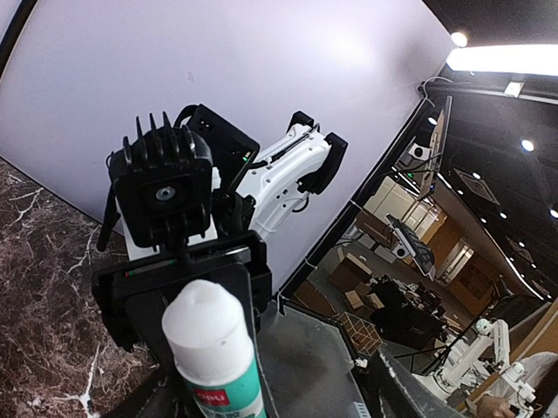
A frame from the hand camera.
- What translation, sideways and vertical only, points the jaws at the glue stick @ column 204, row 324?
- Left by 18 mm, up by 35 mm.
